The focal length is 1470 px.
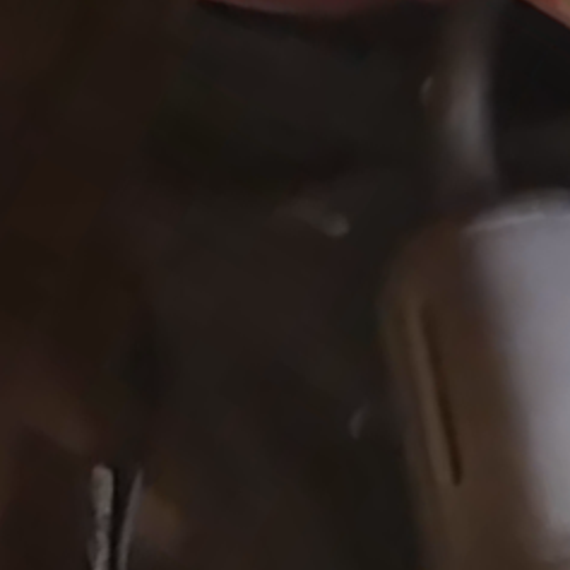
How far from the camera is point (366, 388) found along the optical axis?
316 mm

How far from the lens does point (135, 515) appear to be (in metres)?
0.581

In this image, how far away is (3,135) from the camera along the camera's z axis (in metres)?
0.622

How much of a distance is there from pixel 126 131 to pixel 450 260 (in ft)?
1.217

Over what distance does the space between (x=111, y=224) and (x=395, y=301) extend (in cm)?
34.0

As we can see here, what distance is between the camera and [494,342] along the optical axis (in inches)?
10.63

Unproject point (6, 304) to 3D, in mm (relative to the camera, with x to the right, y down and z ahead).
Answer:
(-116, 8, 604)

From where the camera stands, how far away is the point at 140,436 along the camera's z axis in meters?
0.596

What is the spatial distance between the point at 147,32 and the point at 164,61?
0.015 metres

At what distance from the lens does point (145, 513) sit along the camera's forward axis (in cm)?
58.2

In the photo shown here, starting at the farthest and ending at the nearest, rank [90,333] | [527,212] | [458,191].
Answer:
[90,333] → [458,191] → [527,212]

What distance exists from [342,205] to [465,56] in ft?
0.142

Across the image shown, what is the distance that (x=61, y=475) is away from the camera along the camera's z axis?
586mm

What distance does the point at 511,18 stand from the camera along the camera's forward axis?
1.012 feet

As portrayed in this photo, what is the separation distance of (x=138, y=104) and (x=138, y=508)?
17.6 centimetres

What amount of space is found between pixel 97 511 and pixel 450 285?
0.331 meters

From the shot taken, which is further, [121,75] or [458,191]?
[121,75]

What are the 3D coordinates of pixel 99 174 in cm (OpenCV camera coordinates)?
(-8.0, -4.8, 62.7)

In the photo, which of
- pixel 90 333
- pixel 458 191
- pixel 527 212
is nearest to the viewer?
pixel 527 212

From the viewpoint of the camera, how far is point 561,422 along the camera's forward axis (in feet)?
0.858

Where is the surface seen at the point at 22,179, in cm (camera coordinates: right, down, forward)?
(-11.1, -4.5, 61.8)

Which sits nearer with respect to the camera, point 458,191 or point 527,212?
point 527,212
